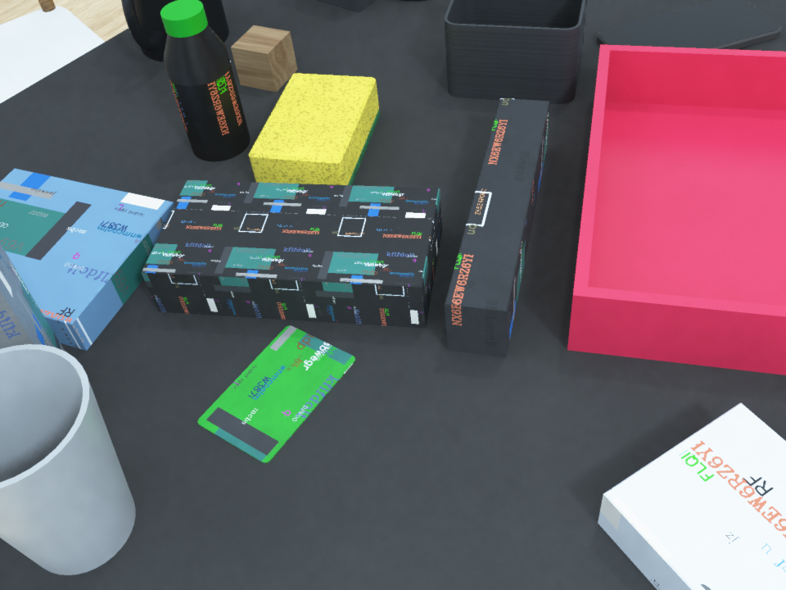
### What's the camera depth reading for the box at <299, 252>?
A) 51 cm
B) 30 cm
A

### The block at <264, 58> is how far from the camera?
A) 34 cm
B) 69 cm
B

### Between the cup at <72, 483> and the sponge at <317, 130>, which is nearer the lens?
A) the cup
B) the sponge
A

